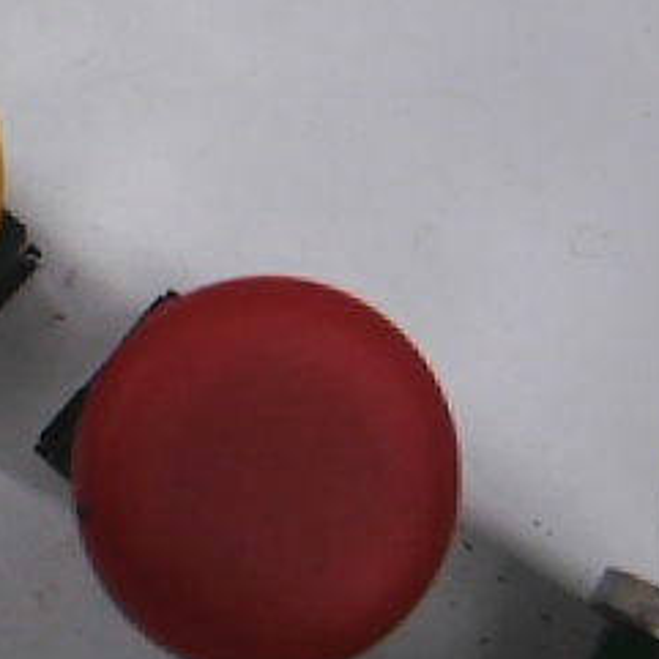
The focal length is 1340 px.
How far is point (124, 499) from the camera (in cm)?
12.9
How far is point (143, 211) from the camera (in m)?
0.209
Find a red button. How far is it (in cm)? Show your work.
Position in the image: (266, 444)
Edge pixels: (77, 501), (454, 453)
Size in the image = √((454 − 77)² + (501 − 453)²) = 380 px
True size ≈ 3.8 cm
Distance from the camera = focal length × true size ÷ size in the image = 1340 × 3.8 ÷ 380 = 13.4 cm
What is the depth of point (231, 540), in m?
0.130
